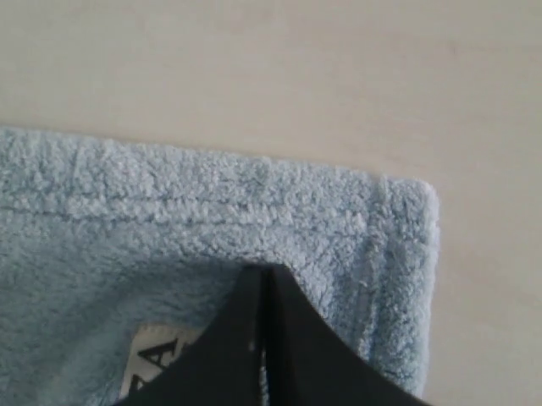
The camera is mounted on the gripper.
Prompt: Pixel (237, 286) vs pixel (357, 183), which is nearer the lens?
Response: Pixel (237, 286)

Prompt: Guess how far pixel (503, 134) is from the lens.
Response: 14.2 cm

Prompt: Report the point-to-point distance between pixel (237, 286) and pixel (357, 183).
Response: 5.1 cm

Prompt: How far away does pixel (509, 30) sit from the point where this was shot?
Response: 15.0 cm

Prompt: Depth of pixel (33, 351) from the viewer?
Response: 11.4 cm

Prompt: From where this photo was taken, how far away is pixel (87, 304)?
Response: 11.6 cm

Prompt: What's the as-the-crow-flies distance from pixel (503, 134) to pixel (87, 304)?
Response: 14.1 cm

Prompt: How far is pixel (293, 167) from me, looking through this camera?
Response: 12.8 cm

